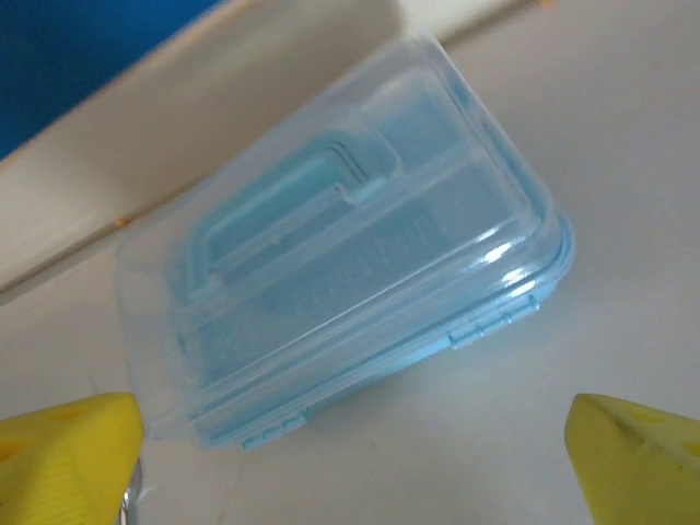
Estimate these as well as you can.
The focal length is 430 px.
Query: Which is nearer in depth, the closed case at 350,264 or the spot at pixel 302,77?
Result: closed case at 350,264
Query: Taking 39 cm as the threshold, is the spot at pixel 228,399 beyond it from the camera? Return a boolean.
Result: False
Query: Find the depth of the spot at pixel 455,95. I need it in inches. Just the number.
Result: 9.3
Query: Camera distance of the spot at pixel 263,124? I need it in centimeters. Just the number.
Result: 42.9
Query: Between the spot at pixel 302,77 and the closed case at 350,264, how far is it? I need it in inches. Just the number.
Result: 9.0
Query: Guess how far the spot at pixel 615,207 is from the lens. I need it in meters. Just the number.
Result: 0.280
